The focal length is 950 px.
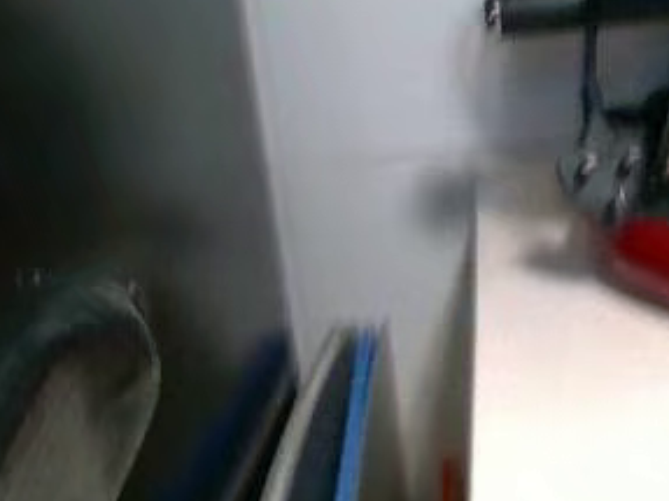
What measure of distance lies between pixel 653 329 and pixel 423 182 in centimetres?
26.2

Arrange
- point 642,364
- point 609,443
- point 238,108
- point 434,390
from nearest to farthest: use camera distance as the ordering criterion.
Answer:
1. point 609,443
2. point 642,364
3. point 238,108
4. point 434,390

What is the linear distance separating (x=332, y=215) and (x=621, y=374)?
0.32m

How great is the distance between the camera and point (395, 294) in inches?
28.29

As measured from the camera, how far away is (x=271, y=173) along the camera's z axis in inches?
27.33

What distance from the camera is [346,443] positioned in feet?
1.89

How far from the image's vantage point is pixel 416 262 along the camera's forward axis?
70.8 centimetres

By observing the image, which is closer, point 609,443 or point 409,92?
point 609,443

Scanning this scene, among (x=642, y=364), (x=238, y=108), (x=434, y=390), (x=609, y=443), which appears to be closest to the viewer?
(x=609, y=443)

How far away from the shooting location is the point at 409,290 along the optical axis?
716 mm

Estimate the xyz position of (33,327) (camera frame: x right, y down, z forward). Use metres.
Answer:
(-0.025, 0.006, 0.080)

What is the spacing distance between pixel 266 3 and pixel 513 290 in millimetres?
277

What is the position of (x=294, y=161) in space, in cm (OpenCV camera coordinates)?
(-2.7, -6.4, 69.1)

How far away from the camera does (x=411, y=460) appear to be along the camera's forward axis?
76.5cm

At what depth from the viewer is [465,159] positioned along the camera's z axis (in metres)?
0.68

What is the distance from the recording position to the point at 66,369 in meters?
0.08

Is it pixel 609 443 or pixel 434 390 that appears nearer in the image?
pixel 609 443

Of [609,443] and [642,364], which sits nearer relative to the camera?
[609,443]

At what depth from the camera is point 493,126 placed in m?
0.67

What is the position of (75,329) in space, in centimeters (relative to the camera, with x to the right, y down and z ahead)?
(-2.2, 0.7, 8.2)

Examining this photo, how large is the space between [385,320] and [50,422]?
0.66 meters

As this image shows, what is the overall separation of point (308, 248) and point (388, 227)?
6.2 cm

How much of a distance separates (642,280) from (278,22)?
1.050 ft
